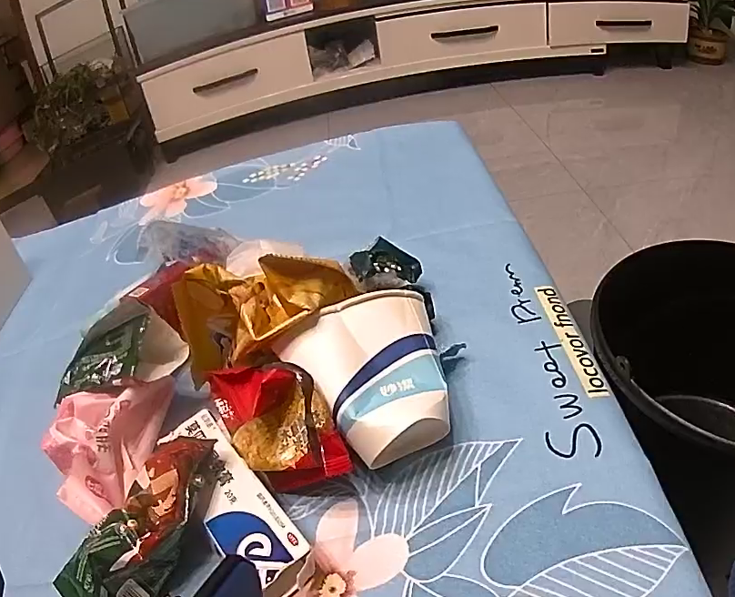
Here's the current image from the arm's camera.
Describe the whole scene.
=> A table with a floral cloth holds a pile of crumpled wrappers, a paper cup and a small box. A dark bin stands on the tiled floor beside the table. A long, low cabinet with drawers and some potted plants are in the background.
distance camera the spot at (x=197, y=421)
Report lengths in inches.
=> Looks like 13.2 inches.
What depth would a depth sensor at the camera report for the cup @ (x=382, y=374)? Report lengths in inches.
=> It's 11.6 inches away.
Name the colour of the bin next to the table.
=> The bin is black.
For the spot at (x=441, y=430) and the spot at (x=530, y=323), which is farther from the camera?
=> The spot at (x=530, y=323) is deeper.
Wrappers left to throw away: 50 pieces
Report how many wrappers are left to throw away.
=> There are 50 pieces left to throw away.
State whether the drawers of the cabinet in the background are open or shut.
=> They are shut.
